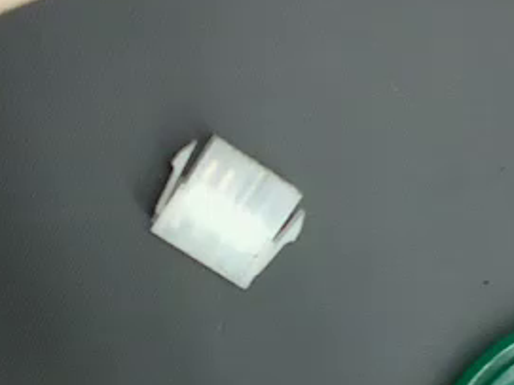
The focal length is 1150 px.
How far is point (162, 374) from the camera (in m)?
0.262
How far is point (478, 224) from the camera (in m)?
0.262
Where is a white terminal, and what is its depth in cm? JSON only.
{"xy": [224, 211], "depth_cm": 24.1}
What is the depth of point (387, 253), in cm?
26.1
